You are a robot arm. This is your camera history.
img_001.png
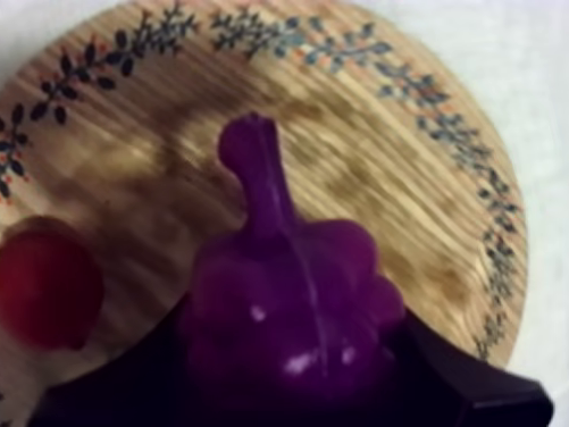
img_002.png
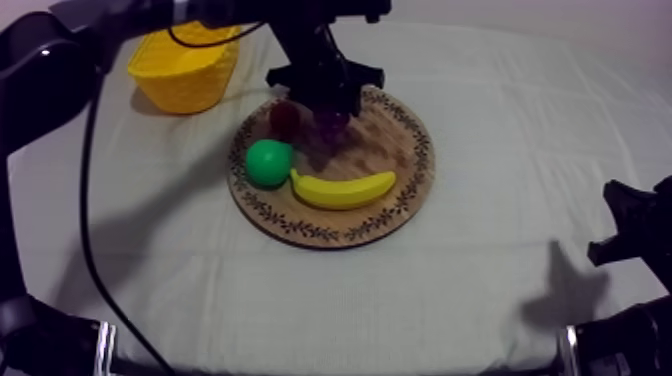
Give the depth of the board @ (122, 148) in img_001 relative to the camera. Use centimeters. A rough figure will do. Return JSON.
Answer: {"value_cm": 18}
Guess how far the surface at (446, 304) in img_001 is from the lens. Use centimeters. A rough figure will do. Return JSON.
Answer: {"value_cm": 23}
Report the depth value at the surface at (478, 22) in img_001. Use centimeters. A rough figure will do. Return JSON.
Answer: {"value_cm": 21}
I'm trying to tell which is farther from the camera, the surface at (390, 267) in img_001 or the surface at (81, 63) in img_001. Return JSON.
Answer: {"value": "surface at (390, 267) in img_001"}
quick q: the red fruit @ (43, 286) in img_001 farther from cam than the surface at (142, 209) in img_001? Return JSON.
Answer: {"value": false}
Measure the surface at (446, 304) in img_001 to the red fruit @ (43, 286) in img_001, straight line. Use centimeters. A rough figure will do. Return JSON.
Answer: {"value_cm": 20}
